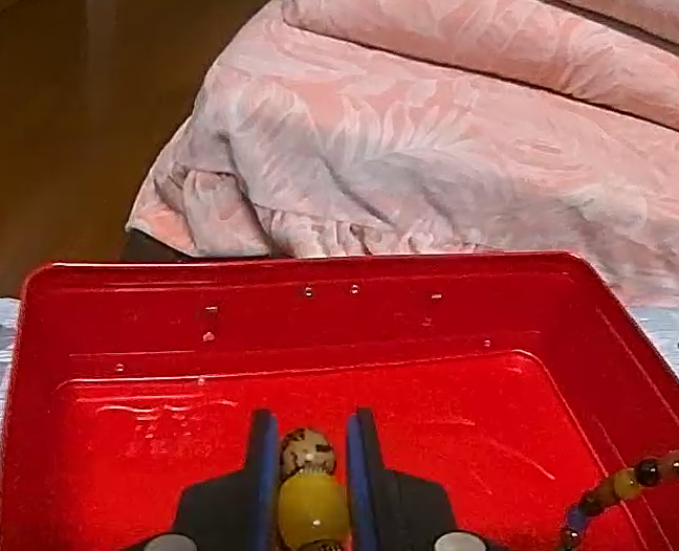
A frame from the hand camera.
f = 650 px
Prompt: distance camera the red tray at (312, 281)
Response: 26.3 cm from the camera.

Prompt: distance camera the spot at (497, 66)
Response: 79.8 cm from the camera.

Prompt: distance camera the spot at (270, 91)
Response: 66.8 cm from the camera.

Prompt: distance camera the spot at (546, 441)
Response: 28.9 cm from the camera.

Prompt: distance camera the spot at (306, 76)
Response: 71.0 cm from the camera.

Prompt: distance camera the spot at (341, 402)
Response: 28.5 cm from the camera.

